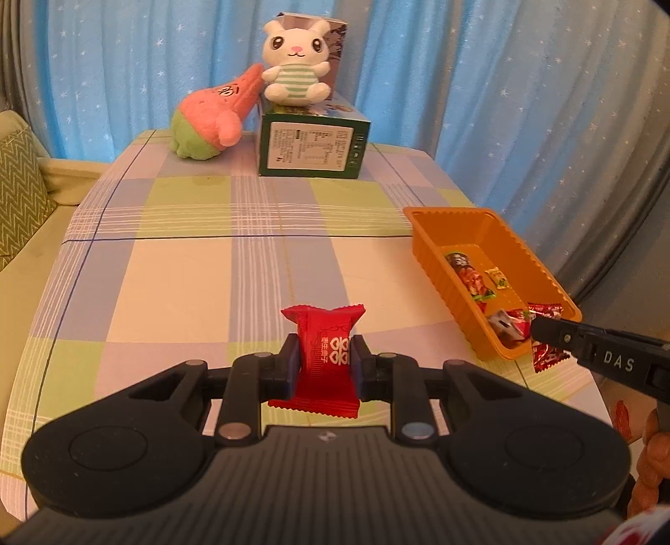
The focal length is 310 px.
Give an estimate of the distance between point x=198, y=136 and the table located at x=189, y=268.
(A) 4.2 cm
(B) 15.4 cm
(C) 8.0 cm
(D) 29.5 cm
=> D
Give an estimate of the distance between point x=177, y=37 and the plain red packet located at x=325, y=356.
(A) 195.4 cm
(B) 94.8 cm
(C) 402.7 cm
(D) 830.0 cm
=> B
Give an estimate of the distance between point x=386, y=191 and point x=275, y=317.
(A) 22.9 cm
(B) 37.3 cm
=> B
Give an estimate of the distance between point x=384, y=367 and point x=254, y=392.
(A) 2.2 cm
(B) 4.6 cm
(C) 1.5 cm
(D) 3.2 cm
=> B
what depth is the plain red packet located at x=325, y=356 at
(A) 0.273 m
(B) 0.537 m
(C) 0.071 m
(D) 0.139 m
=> D
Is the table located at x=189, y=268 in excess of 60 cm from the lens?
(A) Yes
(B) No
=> B
